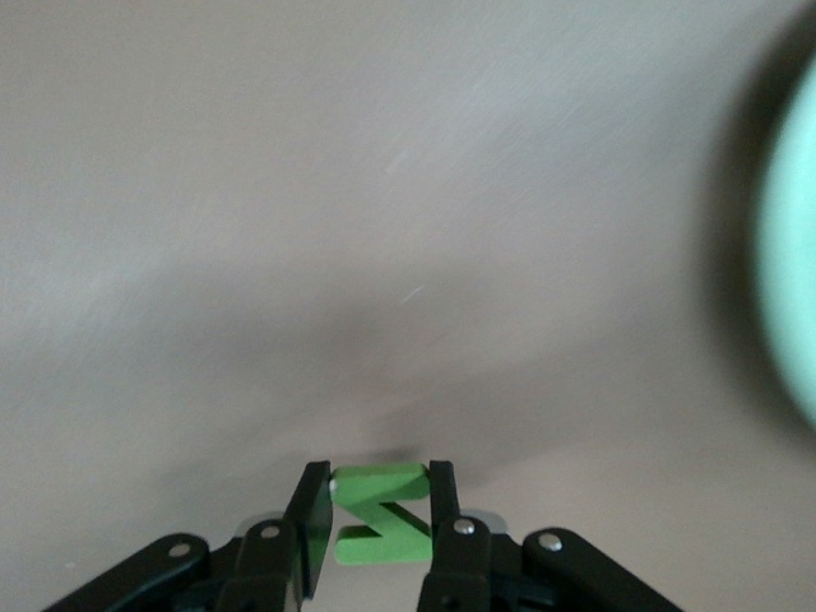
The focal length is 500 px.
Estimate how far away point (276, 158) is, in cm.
16.4
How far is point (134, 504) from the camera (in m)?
0.184
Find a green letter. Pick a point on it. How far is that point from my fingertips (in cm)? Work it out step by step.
Where the fingertips would meet: pixel (378, 487), depth ≈ 16.4 cm
Green letter: pixel (379, 517), depth ≈ 14.9 cm
Ahead = object depth − fingertip depth = 14.9 − 16.4 = -1.5 cm
Right of the fingertips ≈ 0.1 cm
Down from the fingertips ≈ 0.3 cm
Distance = √(ahead² + right² + down²) = √((-1.5)² + 0.1² + 0.3²) = 1.5 cm
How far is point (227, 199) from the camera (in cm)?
16.6
